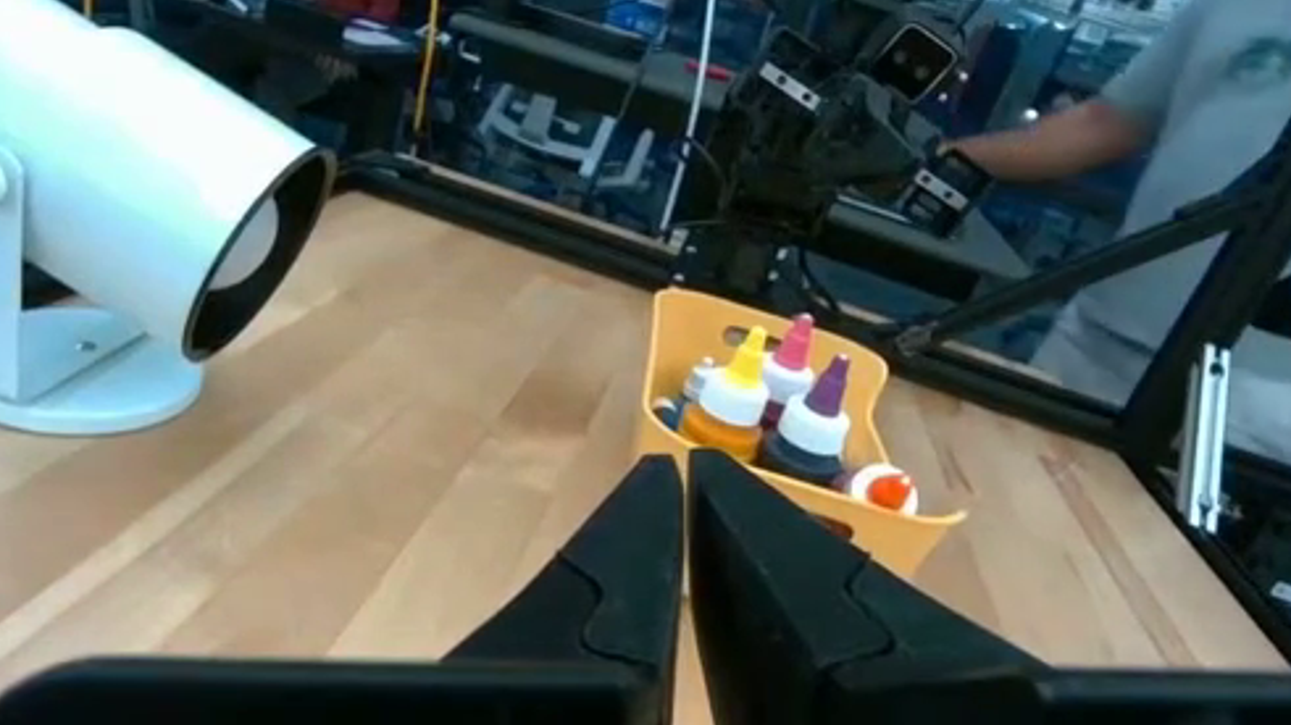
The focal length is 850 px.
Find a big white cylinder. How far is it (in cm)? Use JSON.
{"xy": [161, 164], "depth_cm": 31.6}
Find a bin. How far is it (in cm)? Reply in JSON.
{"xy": [698, 319], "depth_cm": 52.7}
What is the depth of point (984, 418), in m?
0.702
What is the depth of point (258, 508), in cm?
35.2
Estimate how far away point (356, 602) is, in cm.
32.0
